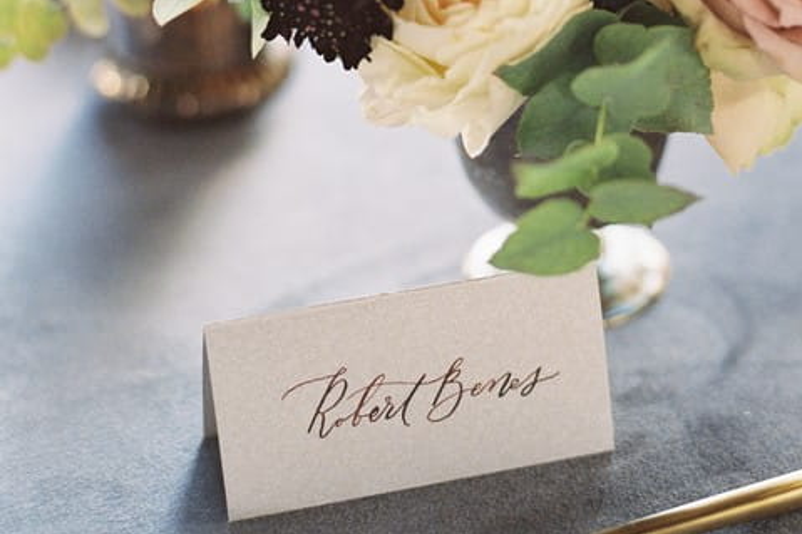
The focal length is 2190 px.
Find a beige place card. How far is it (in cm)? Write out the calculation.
Pixel: (407, 389)
Edge pixels: (206, 426), (605, 352)
Size in the image = √((605 − 206)² + (426 − 352)²) = 406 px
Actual size ≈ 9.9 cm
Distance = focal length × actual size ÷ size in the image = 2190 × 9.9 ÷ 406 = 53.4 cm
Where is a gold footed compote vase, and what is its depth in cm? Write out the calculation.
Pixel: (618, 241)
Edge pixels: (461, 163), (662, 290)
Size in the image = √((662 − 461)² + (290 − 163)²) = 238 px
Actual size ≈ 6.7 cm
Distance = focal length × actual size ÷ size in the image = 2190 × 6.7 ÷ 238 = 61.7 cm
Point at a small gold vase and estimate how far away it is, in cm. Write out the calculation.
Pixel: (186, 64)
Edge pixels: (96, 64), (288, 66)
Size in the image = √((288 − 96)² + (66 − 64)²) = 192 px
Actual size ≈ 6.2 cm
Distance = focal length × actual size ÷ size in the image = 2190 × 6.2 ÷ 192 = 70.7 cm
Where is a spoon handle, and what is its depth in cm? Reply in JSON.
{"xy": [697, 516], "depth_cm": 52.9}
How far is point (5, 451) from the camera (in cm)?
55.9
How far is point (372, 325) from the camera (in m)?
0.529
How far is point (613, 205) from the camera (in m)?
0.467
